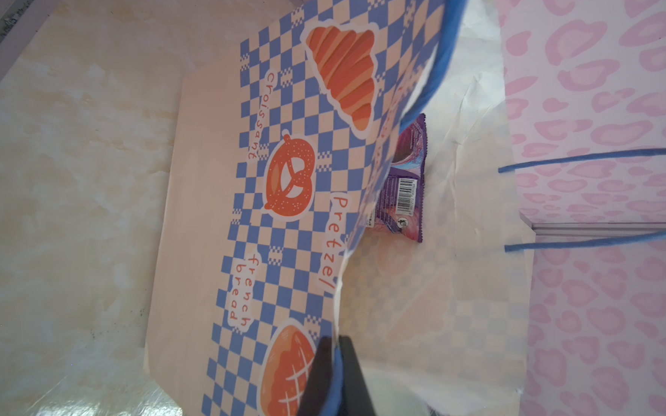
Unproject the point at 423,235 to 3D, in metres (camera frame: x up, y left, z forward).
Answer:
(-0.026, -0.090, 0.253)

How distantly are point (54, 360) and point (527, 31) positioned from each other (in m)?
0.64

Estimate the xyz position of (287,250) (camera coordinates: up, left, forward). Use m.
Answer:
(-0.023, 0.027, 0.148)

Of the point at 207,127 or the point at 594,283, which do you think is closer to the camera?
the point at 207,127

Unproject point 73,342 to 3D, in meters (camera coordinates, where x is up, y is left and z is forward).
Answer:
(-0.115, 0.237, 0.231)

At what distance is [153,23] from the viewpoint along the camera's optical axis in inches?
10.94

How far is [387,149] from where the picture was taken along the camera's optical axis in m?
0.10

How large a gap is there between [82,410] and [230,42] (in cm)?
39.4

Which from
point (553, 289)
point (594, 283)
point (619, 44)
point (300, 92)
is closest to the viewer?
point (300, 92)

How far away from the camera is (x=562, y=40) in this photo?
13.62 inches

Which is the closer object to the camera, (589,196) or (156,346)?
(156,346)

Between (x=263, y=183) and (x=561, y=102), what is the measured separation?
0.53 m

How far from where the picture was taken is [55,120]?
0.761 ft

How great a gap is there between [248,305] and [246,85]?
0.15 meters

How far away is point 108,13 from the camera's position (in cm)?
25.7

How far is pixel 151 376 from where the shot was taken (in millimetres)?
253

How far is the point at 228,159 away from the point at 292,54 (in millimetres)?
90

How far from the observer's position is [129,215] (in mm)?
258

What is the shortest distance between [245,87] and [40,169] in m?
0.20

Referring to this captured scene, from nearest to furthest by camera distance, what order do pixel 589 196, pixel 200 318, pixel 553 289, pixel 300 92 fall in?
pixel 300 92
pixel 200 318
pixel 589 196
pixel 553 289

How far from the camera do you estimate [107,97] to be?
0.831 ft

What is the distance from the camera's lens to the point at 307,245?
139 millimetres

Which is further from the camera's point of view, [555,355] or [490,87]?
[555,355]
